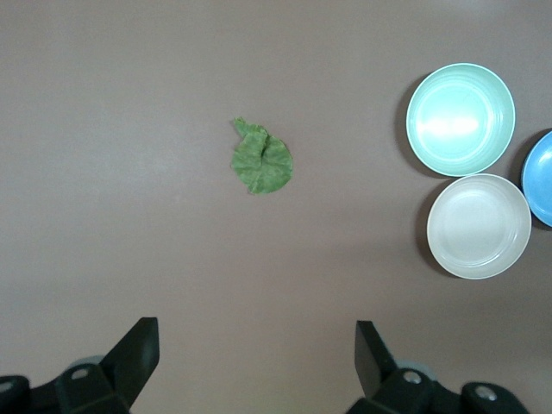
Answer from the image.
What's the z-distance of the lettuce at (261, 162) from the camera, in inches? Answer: 24.1 inches.
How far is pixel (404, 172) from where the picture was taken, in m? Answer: 0.624 metres.
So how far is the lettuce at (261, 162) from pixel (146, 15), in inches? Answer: 12.8 inches.
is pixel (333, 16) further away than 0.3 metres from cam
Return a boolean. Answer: True
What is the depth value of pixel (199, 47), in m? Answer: 0.590 metres.
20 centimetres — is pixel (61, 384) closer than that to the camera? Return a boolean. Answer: True
